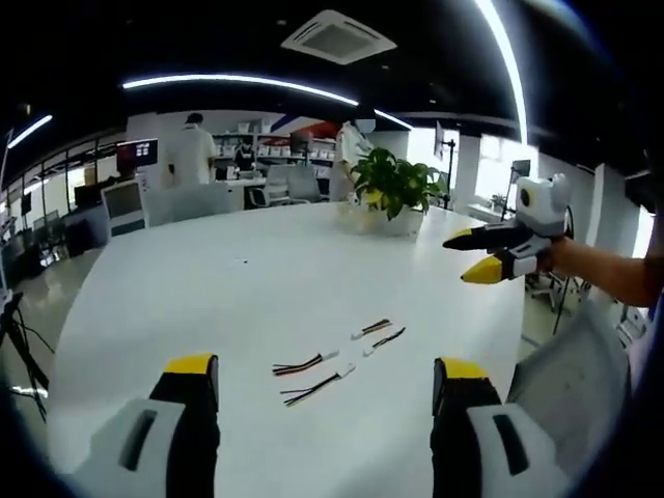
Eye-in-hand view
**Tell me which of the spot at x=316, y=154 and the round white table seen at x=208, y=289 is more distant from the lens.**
the spot at x=316, y=154

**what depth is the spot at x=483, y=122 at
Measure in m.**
3.644 metres

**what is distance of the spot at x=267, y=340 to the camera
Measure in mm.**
295 millimetres

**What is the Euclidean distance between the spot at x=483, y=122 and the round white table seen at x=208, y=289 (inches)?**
245.5 inches

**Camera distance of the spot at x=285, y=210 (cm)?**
113.1 centimetres

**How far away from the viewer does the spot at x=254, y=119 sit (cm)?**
509.2 centimetres

